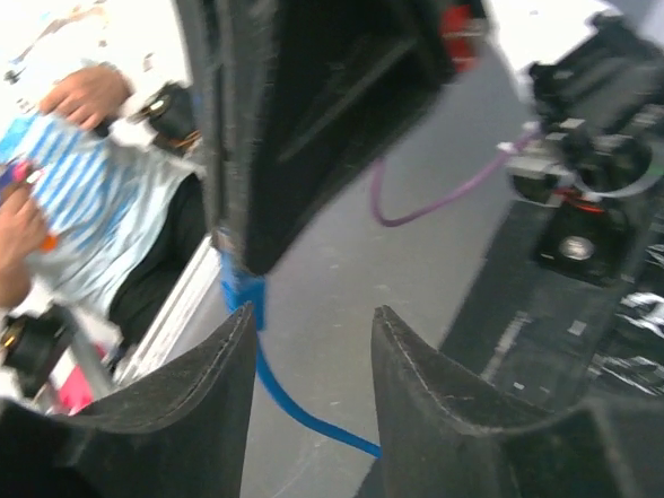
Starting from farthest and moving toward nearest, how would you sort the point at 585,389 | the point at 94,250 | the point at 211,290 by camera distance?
the point at 94,250
the point at 211,290
the point at 585,389

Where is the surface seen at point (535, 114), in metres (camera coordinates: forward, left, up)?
(0.341, -0.141, 0.093)

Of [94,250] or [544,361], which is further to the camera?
[94,250]

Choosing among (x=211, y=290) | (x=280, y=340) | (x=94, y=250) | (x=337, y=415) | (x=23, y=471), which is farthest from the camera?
(x=94, y=250)

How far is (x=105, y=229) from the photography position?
3.226 ft

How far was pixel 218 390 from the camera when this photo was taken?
0.085 m

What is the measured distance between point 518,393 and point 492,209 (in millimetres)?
177

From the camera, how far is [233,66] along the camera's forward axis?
119 mm

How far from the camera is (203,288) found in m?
0.738

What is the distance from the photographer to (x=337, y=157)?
150 millimetres

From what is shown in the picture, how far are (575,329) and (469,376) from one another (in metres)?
0.339

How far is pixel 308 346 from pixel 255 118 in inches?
17.66

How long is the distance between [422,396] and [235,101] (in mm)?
85

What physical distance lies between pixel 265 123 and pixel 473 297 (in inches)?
14.32

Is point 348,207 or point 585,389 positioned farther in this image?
point 348,207

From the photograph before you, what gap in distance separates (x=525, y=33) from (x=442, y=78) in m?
0.242

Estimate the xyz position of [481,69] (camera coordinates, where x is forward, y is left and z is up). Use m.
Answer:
(0.570, -0.173, 0.208)

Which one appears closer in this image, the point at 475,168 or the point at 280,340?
the point at 475,168

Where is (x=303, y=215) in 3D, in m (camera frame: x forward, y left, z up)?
(0.151, 0.009, 0.010)

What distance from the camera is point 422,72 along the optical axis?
138mm

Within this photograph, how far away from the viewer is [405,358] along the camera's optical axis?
9.9cm

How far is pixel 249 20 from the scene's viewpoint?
0.362ft

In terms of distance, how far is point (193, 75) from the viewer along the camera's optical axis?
0.434ft
